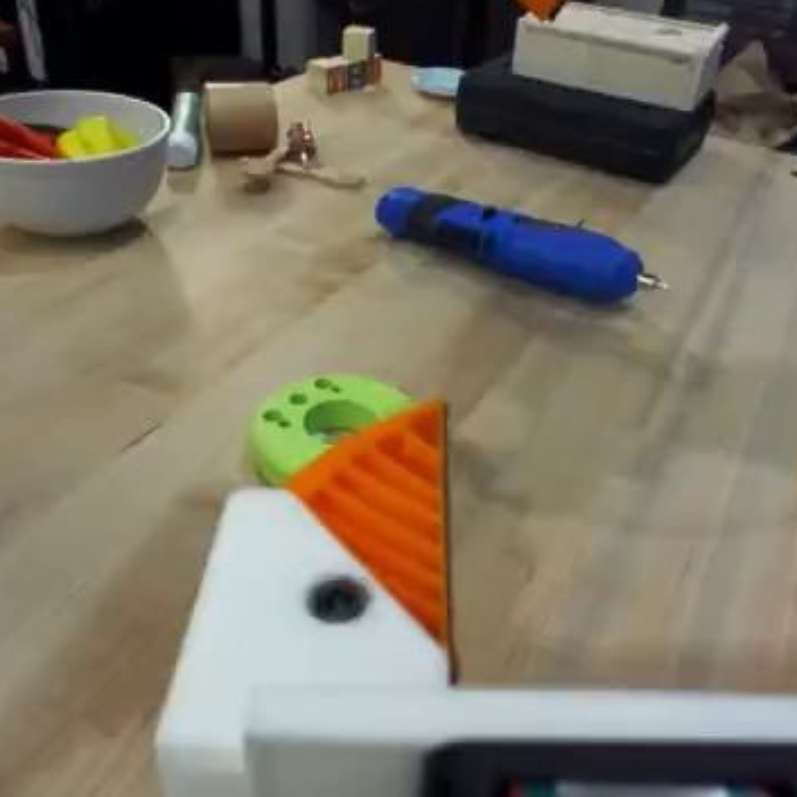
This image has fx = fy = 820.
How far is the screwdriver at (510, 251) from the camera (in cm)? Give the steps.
True span: about 4.5 cm
Edges: (504, 275), (522, 215)
Apparent span = sqrt((522 - 504)^2 + (275 - 215)^2) = 63 px
Depth = focal length * true span / apparent span = 820 * 4.5 / 63 = 58.6 cm
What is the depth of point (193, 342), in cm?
50.5
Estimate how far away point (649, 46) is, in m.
0.77
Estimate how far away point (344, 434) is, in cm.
43.9
